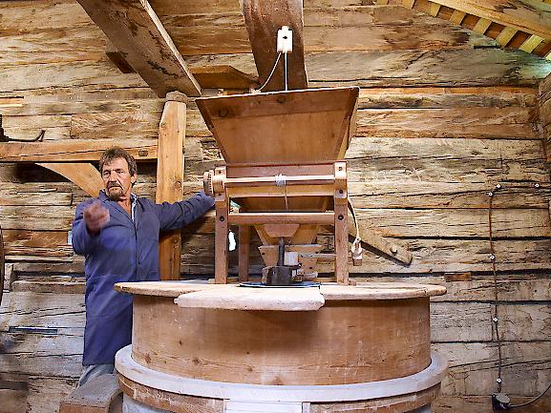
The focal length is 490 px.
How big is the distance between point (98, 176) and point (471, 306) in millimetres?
2714

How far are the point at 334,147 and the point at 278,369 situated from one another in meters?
1.08

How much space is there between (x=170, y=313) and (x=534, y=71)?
3.09 metres

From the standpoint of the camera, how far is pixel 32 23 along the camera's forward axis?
3.95m

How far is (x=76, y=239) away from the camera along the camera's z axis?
8.96ft

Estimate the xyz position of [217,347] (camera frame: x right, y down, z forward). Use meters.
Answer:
(-0.22, 0.54, 1.84)

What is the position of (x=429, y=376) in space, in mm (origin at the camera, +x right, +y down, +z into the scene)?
(617, 682, 1963)

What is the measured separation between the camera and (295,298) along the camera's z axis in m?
1.59

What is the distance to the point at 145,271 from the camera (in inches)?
119

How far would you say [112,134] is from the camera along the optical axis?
368cm

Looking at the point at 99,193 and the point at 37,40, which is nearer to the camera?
the point at 99,193

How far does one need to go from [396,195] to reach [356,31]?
127 centimetres

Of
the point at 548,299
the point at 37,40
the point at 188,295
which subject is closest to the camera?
the point at 188,295

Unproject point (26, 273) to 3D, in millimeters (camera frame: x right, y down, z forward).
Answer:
(-1855, 497, 3607)

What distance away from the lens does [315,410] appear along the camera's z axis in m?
1.74

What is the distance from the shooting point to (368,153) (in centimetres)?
350

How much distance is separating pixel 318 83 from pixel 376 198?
37.6 inches

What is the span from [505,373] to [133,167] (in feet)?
9.18

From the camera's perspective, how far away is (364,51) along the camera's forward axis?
3.64 m

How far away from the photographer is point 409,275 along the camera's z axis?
11.0 ft

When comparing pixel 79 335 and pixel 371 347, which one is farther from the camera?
pixel 79 335

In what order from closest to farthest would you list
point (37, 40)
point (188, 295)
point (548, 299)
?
point (188, 295) → point (548, 299) → point (37, 40)

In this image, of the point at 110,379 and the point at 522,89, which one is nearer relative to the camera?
the point at 110,379
